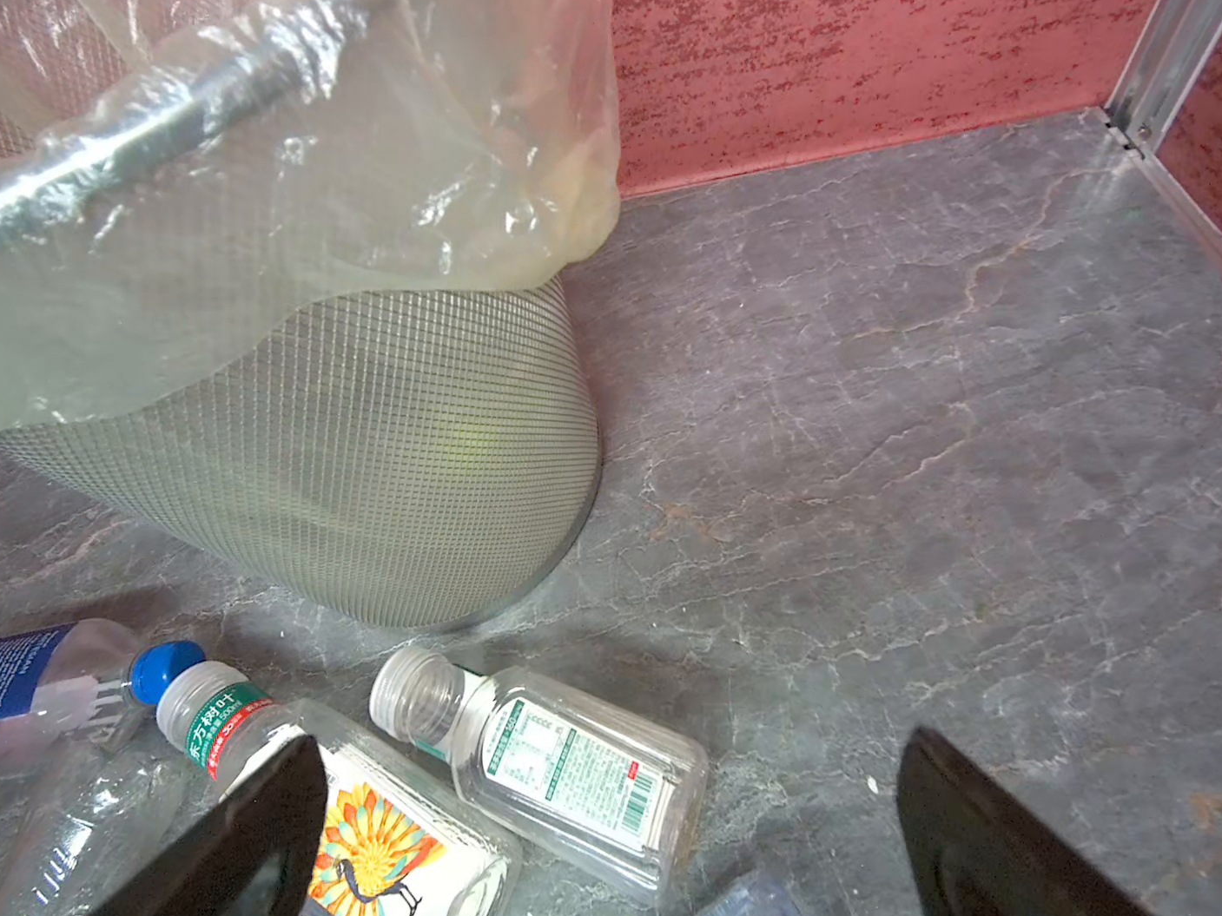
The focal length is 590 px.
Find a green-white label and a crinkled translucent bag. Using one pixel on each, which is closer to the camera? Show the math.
Green-white label: pixel (558, 765), depth: about 24.2 cm
Crinkled translucent bag: pixel (148, 157), depth: about 11.0 cm
Depths: 11.0 < 24.2
Closer to the camera: crinkled translucent bag
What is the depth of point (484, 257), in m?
0.162
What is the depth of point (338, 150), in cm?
12.5
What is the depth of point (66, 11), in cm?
26.0
